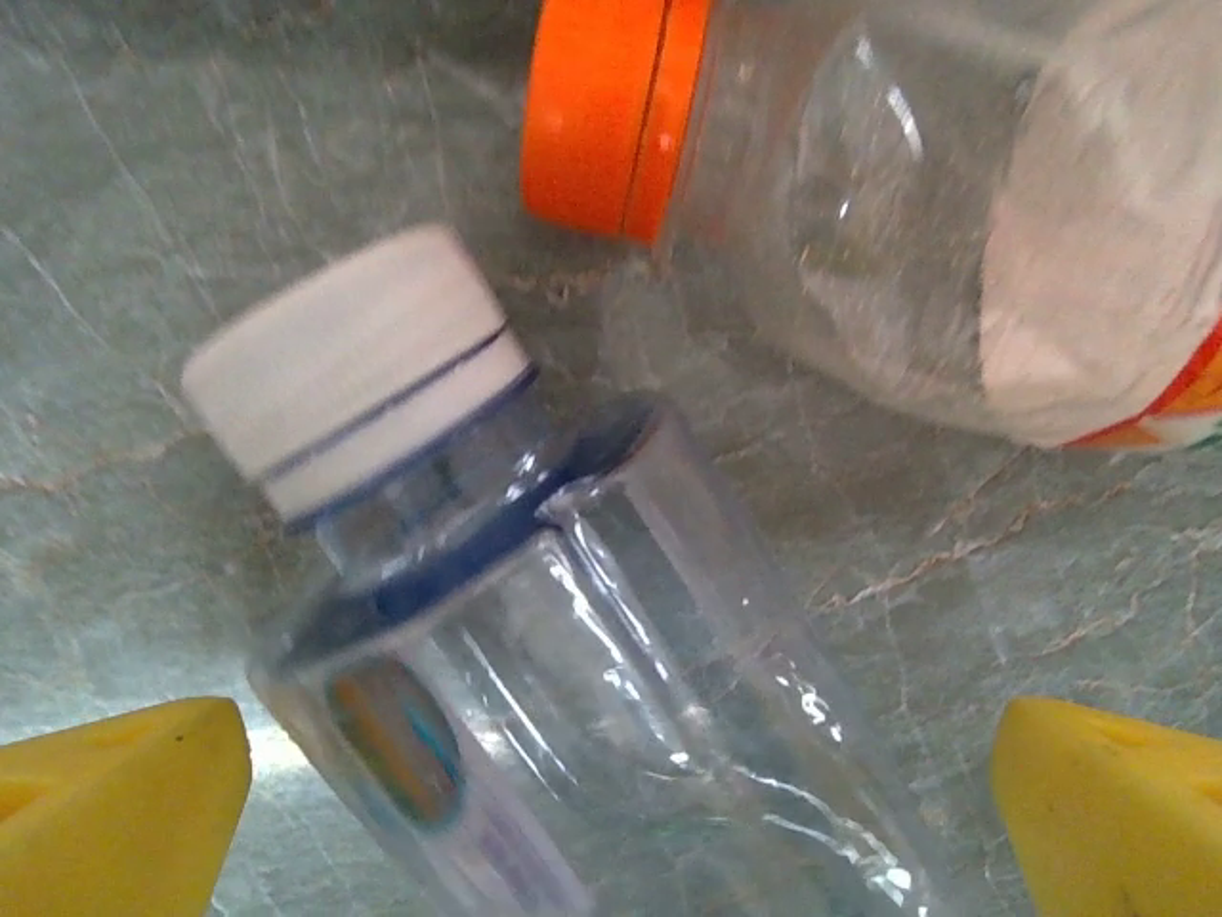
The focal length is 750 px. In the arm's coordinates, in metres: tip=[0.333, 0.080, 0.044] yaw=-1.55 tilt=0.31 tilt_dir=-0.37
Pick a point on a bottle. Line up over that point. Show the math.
Bottle: at (957, 199)
Spot straight below the gripper: (599, 636)
Offset right in the image ≈ 0.033 m
Offset up in the image ≈ 0.063 m
Image right, in the arm's axes = (cos(yaw), sin(yaw)) = (cos(-1.55), sin(-1.55)) = (0.021, -1.000)
Image up, in the arm's axes = (-sin(yaw), cos(yaw)) = (1.000, 0.021)
Move = offset right × image right + offset up × image up = 0.033 × (0.021, -1.000) + 0.063 × (1.000, 0.021) = (0.064, -0.032) m
New position = tip + move = (0.333, 0.080) + (0.064, -0.032) = (0.397, 0.048) m
Distance to move = √(0.064² + (-0.032)²) = 0.072 m
Lined up before moving (within 0.02 m)? 0.072 ≥ 0.02, so no
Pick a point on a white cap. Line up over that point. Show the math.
White cap: at (333, 381)
Spot straight below the gripper: (599, 636)
Offset right in the image ≈ -0.028 m
Offset up in the image ≈ 0.046 m
Image right, in the arm's axes = (cos(yaw), sin(yaw)) = (cos(-1.55), sin(-1.55)) = (0.021, -1.000)
Image up, in the arm's axes = (-sin(yaw), cos(yaw)) = (1.000, 0.021)
Move = offset right × image right + offset up × image up = -0.028 × (0.021, -1.000) + 0.046 × (1.000, 0.021) = (0.045, 0.029) m
New position = tip + move = (0.333, 0.080) + (0.045, 0.029) = (0.378, 0.109) m
Distance to move = √(0.045² + 0.029²) = 0.054 m
Lined up before moving (within 0.02 m)? 0.054 ≥ 0.02, so no
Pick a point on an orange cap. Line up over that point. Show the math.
Orange cap: at (617, 62)
Spot straight below the gripper: (599, 636)
Offset right in the image ≈ -0.001 m
Offset up in the image ≈ 0.077 m
Image right, in the arm's axes = (cos(yaw), sin(yaw)) = (cos(-1.55), sin(-1.55)) = (0.021, -1.000)
Image up, in the arm's axes = (-sin(yaw), cos(yaw)) = (1.000, 0.021)
Move = offset right × image right + offset up × image up = -0.001 × (0.021, -1.000) + 0.077 × (1.000, 0.021) = (0.077, 0.003) m
New position = tip + move = (0.333, 0.080) + (0.077, 0.003) = (0.410, 0.083) m
Distance to move = √(0.077² + 0.003²) = 0.077 m
Lined up before moving (within 0.02 m)? 0.077 ≥ 0.02, so no
